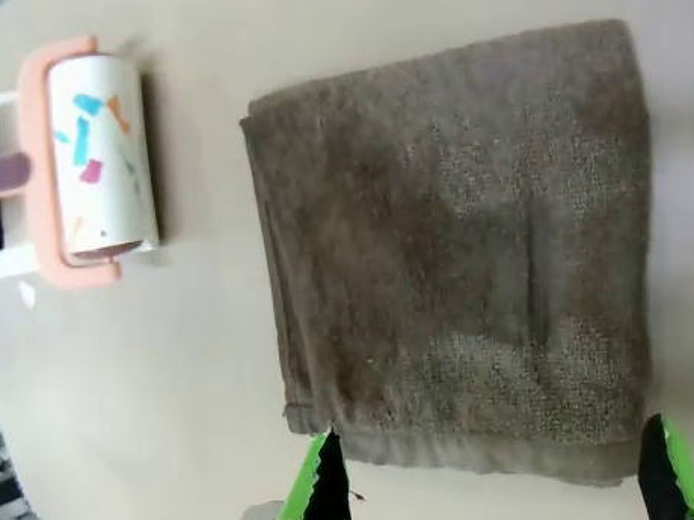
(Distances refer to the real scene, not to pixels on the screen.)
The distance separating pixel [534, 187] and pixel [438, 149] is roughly 3.8 cm.
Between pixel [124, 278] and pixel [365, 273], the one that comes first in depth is pixel [365, 273].
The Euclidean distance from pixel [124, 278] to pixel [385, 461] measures 20.9 cm.
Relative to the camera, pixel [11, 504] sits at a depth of 171.1 cm.
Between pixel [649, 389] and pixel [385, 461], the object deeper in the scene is pixel [385, 461].
